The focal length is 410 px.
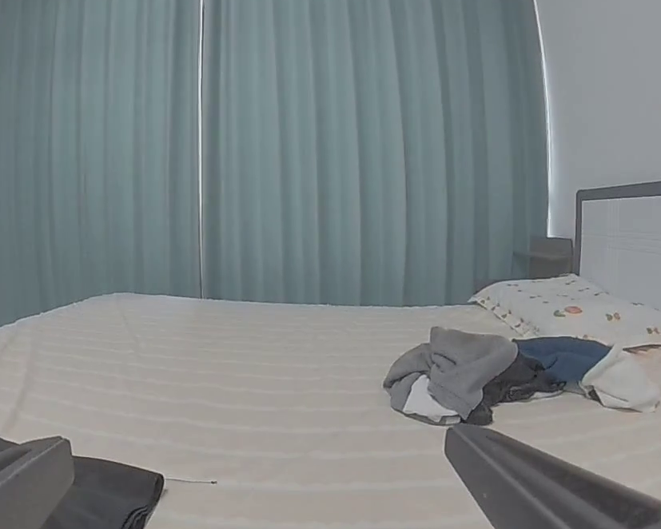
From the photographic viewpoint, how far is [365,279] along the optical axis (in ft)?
6.55

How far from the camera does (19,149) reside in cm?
195.0

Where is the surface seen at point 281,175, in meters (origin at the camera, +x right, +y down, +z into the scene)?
(-0.226, -0.424, 1.943)

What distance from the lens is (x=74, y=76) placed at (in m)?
1.90

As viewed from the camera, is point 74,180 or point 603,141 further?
point 74,180

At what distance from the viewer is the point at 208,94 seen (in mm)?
1891

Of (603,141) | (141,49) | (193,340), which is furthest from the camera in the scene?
(141,49)

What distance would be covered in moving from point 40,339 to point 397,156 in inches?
64.46

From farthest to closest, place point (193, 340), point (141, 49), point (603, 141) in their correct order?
point (141, 49) > point (603, 141) > point (193, 340)

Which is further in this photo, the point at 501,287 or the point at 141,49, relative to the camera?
the point at 141,49

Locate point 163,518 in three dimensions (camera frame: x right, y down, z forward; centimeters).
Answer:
(-18.5, 30.5, 42.4)

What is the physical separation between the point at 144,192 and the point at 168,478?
1.78 m

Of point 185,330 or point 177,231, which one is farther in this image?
point 177,231

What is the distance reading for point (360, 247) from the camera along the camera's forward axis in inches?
77.80

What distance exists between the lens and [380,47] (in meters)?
1.85

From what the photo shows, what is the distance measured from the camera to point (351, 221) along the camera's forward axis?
196.3 centimetres

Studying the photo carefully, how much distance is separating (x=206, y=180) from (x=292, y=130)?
48.9 centimetres

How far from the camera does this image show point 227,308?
155.4 cm

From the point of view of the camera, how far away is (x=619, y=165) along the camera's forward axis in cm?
137.7

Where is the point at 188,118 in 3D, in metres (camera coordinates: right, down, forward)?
(-0.699, -0.732, 1.913)

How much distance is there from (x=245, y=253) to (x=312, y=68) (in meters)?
0.96

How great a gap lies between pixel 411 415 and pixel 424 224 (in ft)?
4.41

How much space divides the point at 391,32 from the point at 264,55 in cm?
63.1
